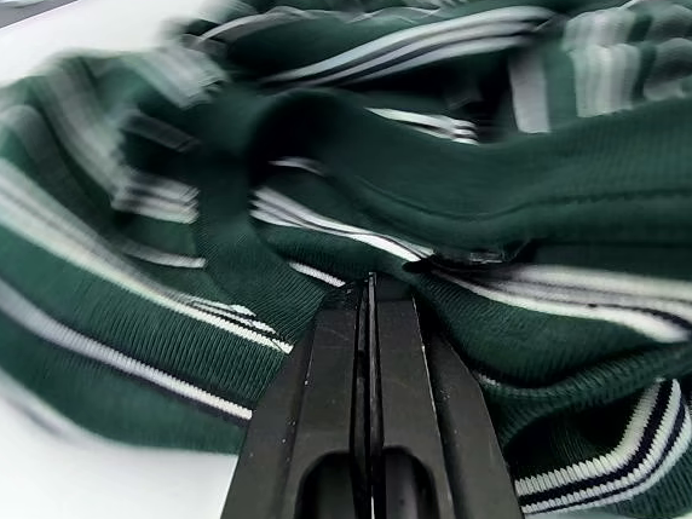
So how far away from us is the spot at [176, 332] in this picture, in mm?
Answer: Roughly 89 mm.
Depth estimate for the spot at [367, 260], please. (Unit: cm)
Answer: Maybe 9.5 cm.
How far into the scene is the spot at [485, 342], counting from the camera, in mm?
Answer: Close to 72 mm.
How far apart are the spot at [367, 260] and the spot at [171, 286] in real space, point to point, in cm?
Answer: About 5.5 cm, straight-line.
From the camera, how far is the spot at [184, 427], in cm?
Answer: 8.6 cm, roughly.
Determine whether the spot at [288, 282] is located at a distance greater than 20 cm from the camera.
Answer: Nope.
